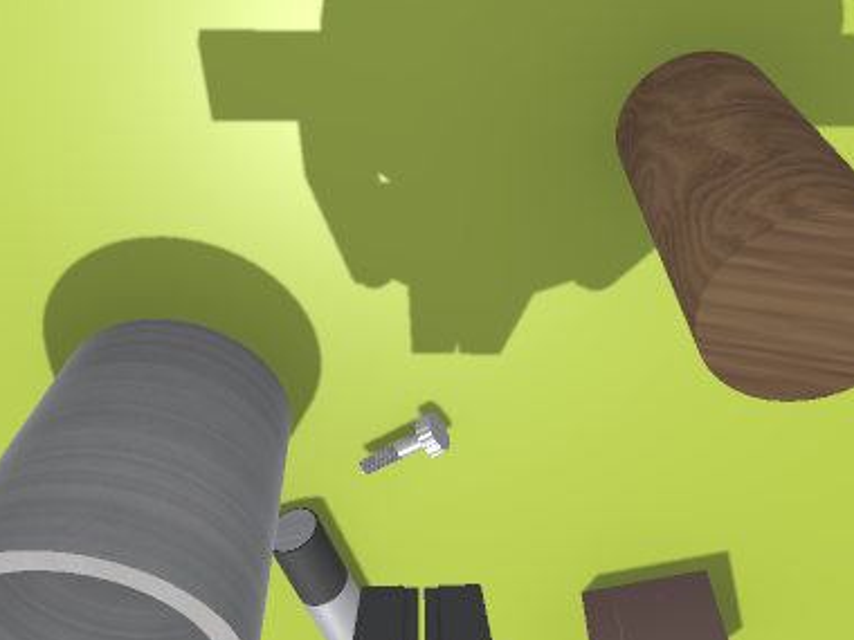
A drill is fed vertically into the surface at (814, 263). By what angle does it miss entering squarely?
0°.
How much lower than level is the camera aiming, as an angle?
54°.
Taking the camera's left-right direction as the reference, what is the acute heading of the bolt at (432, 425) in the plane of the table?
34°.
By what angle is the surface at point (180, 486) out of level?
87°.
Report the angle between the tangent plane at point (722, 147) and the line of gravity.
0°.
